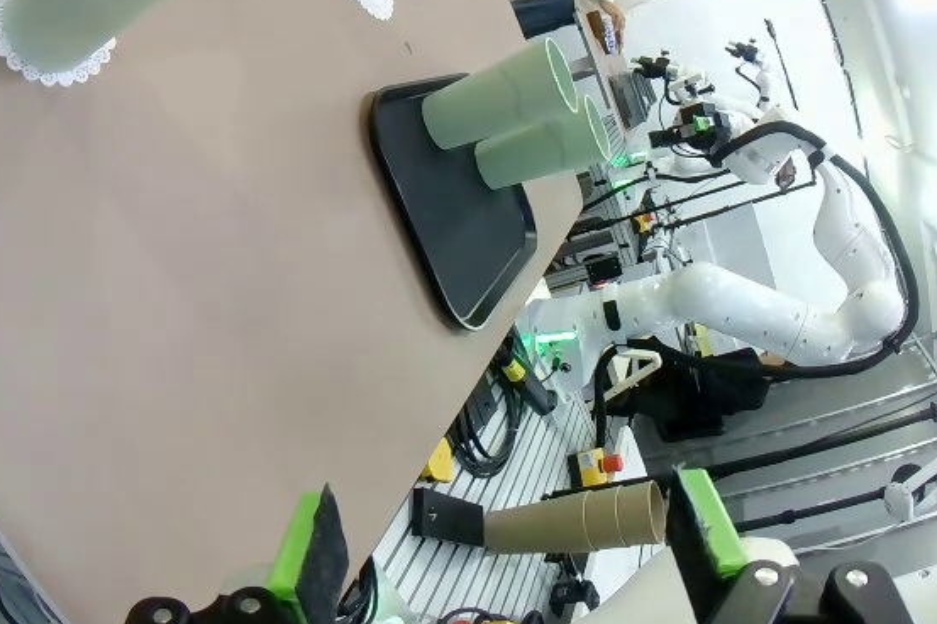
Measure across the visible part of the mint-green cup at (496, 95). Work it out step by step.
Actual size ≈ 7.1 cm
Opposite edges: (488, 68), (508, 131)
Apparent size = √((508 − 488)² + (131 − 68)²) = 66 px
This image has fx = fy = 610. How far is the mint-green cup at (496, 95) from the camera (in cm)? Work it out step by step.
Distance from the camera = focal length × actual size ÷ apparent size = 610 × 7.1 ÷ 66 = 65.6 cm
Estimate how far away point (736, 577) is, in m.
0.10
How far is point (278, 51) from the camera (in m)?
0.45
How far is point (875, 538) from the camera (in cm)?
279.1
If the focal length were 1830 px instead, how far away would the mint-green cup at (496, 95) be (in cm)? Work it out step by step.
Distance from the camera = focal length × actual size ÷ apparent size = 1830 × 7.1 ÷ 66 = 196.9 cm
